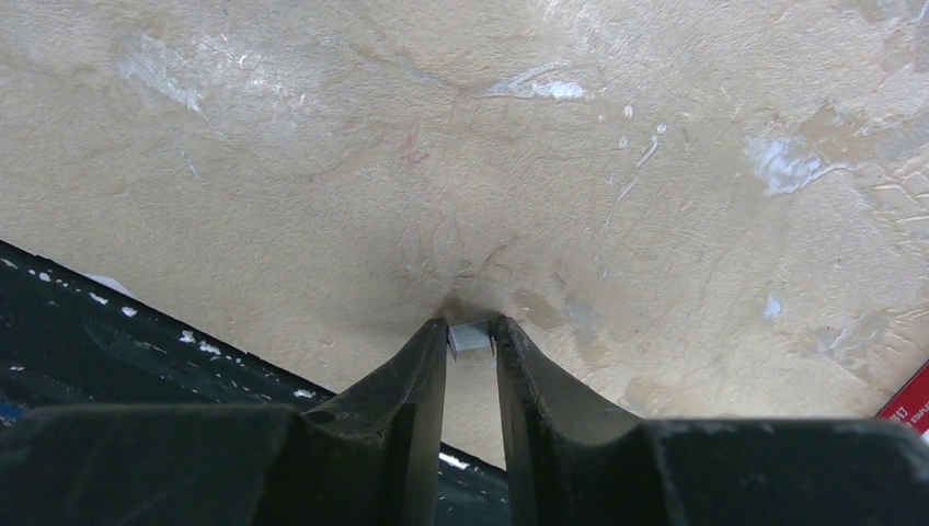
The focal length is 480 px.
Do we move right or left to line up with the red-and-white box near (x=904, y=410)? Easy: right.
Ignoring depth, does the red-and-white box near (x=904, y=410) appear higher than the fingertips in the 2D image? No.
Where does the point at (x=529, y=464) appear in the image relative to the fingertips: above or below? In the image, the point at (x=529, y=464) is below the fingertips.
